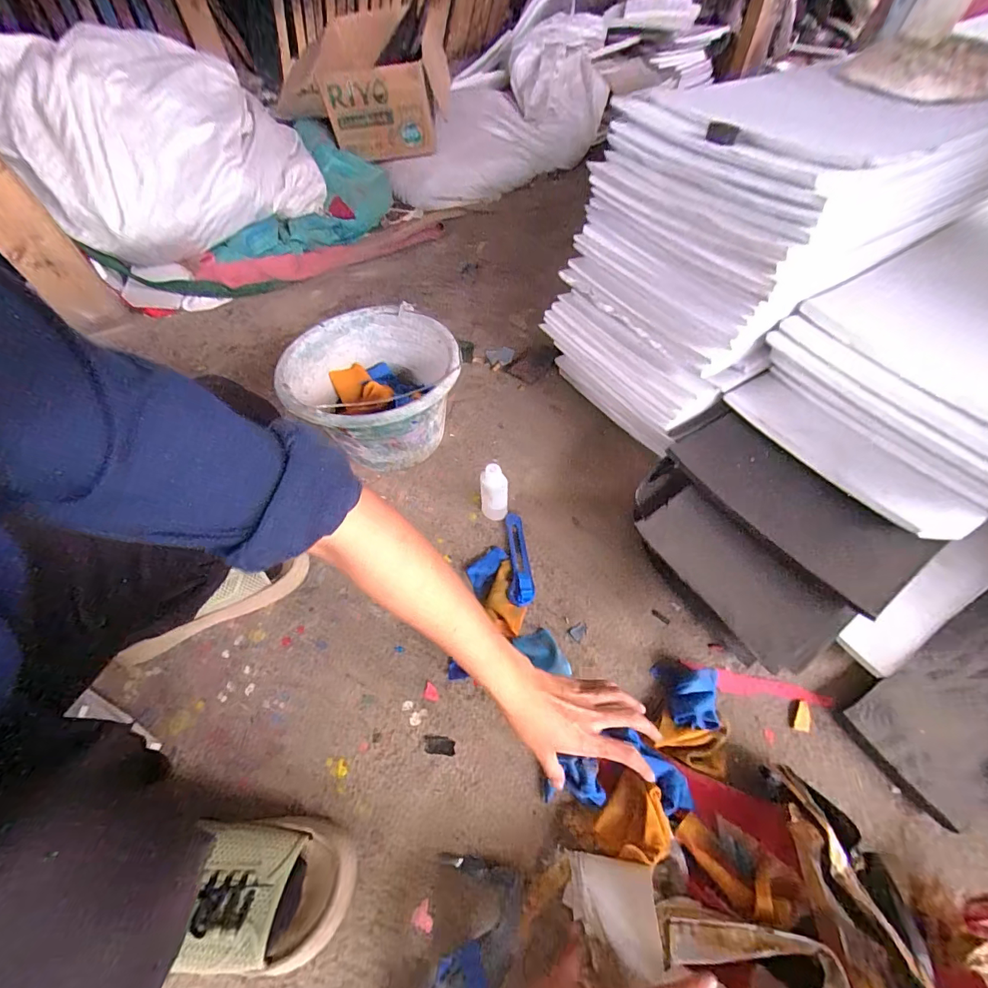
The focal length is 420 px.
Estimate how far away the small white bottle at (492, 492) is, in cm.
58.0
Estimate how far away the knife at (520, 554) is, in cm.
56.2
